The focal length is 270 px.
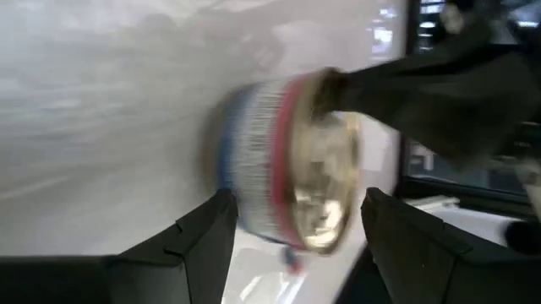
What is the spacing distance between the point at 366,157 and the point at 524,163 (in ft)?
0.734

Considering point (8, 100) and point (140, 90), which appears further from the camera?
point (140, 90)

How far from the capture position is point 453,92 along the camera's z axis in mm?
120

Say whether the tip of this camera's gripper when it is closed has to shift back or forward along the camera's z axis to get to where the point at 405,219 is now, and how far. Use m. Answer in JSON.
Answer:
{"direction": "back", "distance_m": 0.034}

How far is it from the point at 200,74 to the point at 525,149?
14.5 cm

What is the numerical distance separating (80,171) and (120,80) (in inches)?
1.26

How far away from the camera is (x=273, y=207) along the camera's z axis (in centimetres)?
11.0

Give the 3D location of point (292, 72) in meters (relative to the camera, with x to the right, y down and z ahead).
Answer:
(0.013, -0.054, 0.179)

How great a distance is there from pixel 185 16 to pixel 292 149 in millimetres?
68

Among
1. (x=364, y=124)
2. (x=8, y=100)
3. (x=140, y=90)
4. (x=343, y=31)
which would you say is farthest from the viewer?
(x=364, y=124)

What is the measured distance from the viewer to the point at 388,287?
0.288ft

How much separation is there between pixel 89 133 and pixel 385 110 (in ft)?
0.412

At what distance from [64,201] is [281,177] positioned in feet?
0.231

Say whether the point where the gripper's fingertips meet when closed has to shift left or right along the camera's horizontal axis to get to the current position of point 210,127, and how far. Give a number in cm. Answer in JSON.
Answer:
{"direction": "left", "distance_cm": 3.9}

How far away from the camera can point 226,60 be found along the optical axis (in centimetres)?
13.0

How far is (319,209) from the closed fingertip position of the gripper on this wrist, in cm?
1.5

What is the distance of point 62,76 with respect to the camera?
77mm

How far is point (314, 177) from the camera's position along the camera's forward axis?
0.377 feet

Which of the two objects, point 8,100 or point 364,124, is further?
point 364,124

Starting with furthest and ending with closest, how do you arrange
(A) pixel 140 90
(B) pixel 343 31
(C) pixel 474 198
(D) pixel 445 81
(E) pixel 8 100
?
1. (C) pixel 474 198
2. (B) pixel 343 31
3. (D) pixel 445 81
4. (A) pixel 140 90
5. (E) pixel 8 100

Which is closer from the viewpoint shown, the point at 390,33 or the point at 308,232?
the point at 308,232

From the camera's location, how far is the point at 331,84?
0.406 feet

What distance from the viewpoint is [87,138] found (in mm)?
85

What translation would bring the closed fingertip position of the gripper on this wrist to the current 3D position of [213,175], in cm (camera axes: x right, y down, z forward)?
(-3.9, -0.9, 2.2)

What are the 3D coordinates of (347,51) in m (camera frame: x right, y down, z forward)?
(0.068, -0.094, 0.250)

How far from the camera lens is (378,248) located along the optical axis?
0.090 meters

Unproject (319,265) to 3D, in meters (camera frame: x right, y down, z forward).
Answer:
(0.044, 0.106, 0.260)
